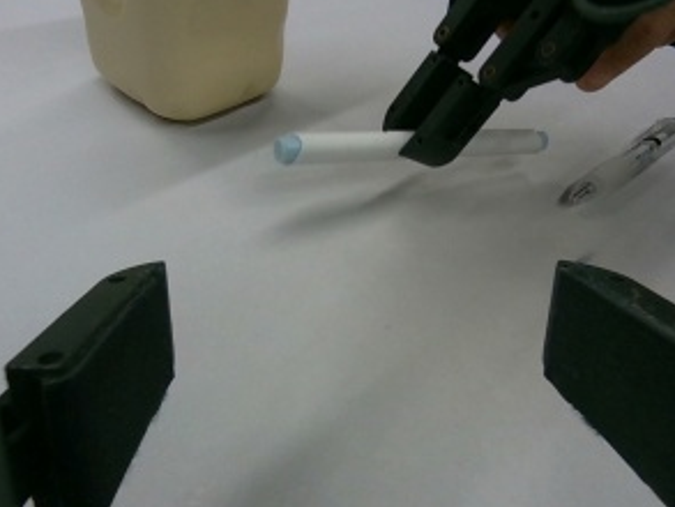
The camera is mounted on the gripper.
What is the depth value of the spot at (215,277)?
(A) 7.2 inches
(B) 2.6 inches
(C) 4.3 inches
A
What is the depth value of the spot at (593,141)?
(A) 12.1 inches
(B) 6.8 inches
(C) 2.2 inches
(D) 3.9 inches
A
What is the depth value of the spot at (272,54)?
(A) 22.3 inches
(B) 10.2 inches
B
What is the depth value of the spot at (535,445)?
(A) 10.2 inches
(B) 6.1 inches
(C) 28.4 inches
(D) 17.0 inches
B
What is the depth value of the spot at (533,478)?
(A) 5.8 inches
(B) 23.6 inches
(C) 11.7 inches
A
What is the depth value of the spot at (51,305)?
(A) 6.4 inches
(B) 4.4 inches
A
